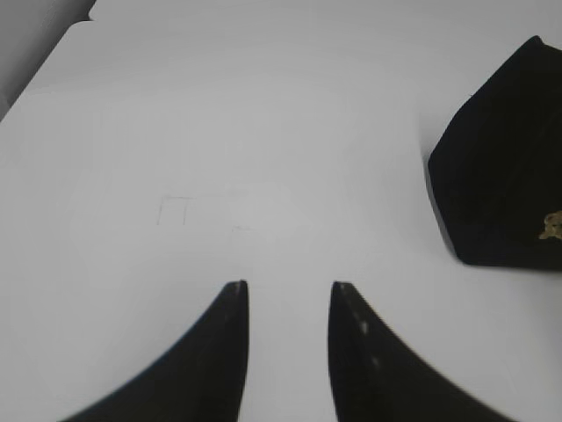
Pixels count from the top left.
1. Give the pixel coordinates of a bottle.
I can't see the bottle here.
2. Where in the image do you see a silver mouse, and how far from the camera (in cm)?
I'd need a view that shows the silver mouse, and this one doesn't.
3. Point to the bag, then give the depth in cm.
<500, 168>, 38 cm
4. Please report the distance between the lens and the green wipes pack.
No green wipes pack in view, so I can't say.
